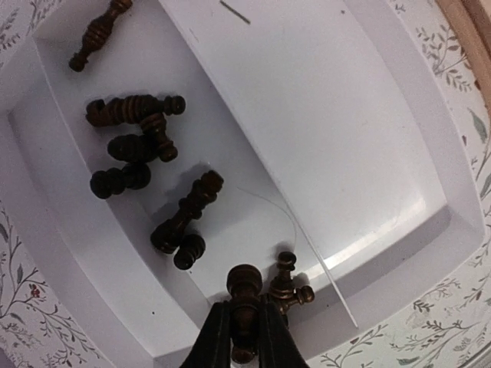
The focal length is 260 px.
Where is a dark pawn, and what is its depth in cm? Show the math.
Pixel: (132, 147)
Edges: (132, 134), (132, 162)
Size in pixels = 162 − 134 = 28 px
Physical size ≈ 1.4 cm
Distance = focal length × physical size ÷ size in pixels = 260 × 1.4 ÷ 28 = 13.0 cm
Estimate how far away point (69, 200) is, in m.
0.159
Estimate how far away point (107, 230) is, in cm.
16.0
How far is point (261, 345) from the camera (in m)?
0.065
